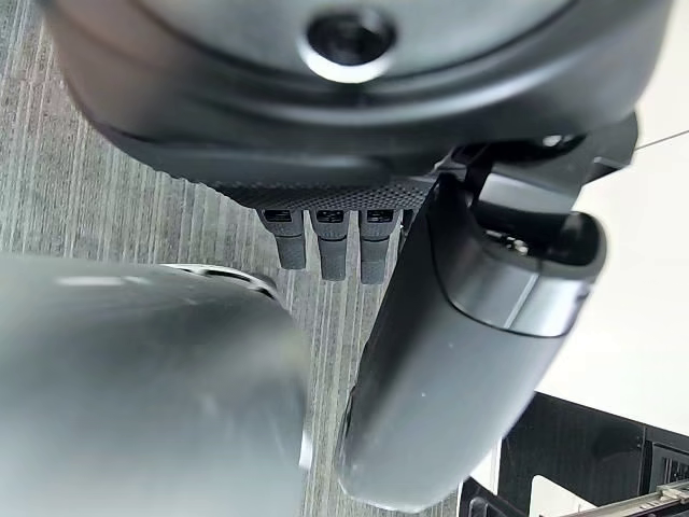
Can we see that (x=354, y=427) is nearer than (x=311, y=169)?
No

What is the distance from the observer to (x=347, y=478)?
3.94 inches

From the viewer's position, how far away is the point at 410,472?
0.287ft

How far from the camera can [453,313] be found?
6.0cm

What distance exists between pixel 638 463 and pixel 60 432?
2.075 feet

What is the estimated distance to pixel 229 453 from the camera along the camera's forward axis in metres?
0.106

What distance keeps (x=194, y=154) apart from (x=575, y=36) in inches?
2.34

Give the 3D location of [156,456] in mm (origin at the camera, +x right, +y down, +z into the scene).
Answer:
(-72, 66, 116)

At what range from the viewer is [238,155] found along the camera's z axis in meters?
0.058

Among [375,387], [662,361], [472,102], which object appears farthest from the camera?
[662,361]

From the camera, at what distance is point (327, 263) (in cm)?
17.4

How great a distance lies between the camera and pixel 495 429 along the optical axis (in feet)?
0.240

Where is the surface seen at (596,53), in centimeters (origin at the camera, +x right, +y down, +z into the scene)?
(3.1, -2.8, 4.2)

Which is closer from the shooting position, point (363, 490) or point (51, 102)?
point (363, 490)

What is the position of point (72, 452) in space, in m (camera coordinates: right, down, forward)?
(-0.090, 0.057, 0.102)

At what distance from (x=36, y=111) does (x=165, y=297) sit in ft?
2.087

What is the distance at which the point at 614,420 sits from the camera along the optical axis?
1.582 feet

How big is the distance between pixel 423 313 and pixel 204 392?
0.268 feet

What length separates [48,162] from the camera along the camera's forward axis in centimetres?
51.0

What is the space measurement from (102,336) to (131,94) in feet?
0.264

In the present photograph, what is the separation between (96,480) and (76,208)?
582 mm

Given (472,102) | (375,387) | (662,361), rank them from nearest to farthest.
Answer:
1. (472,102)
2. (375,387)
3. (662,361)

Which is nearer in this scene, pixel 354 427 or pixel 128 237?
pixel 354 427
